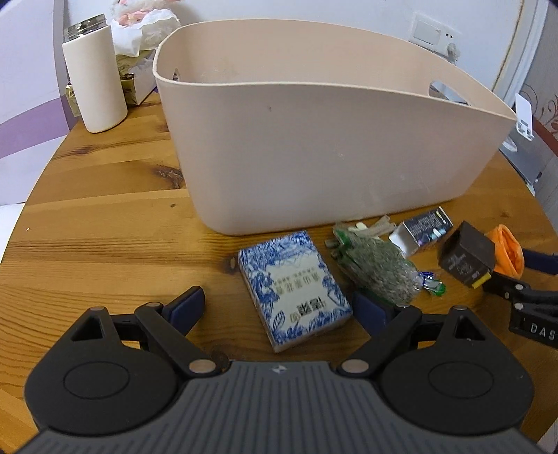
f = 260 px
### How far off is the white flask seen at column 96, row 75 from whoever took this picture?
21 cm.

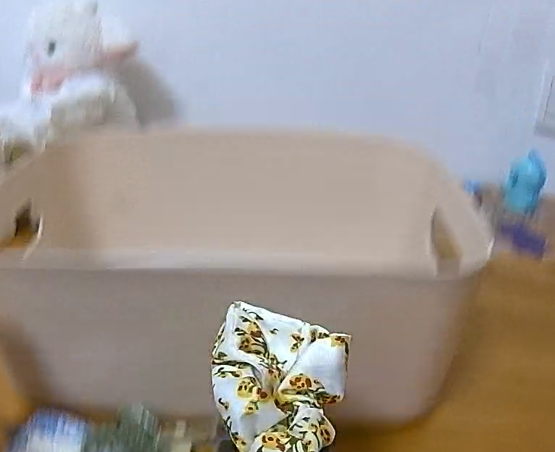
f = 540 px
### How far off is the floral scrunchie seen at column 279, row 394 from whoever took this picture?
14 cm.

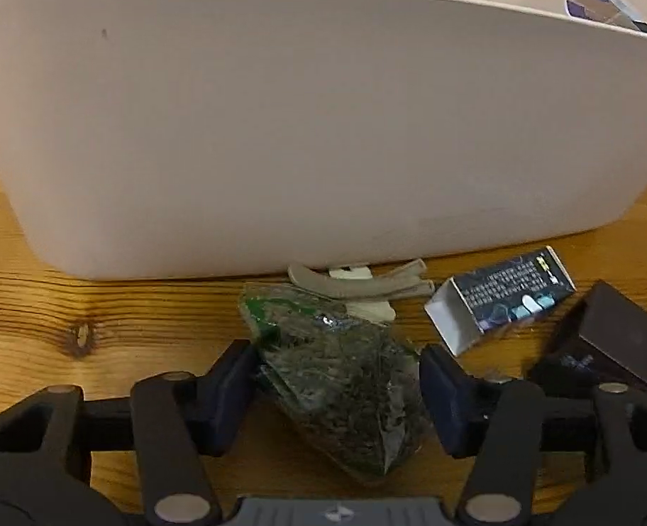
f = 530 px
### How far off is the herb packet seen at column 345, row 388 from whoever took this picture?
14 cm.

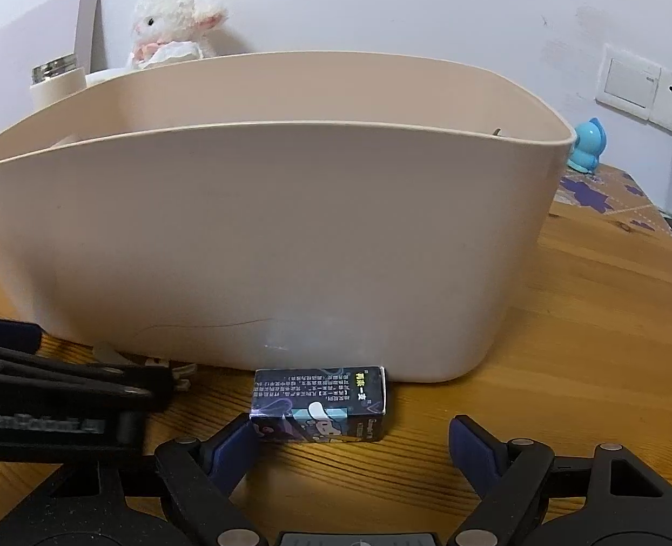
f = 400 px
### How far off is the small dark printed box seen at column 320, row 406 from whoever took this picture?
14 cm.

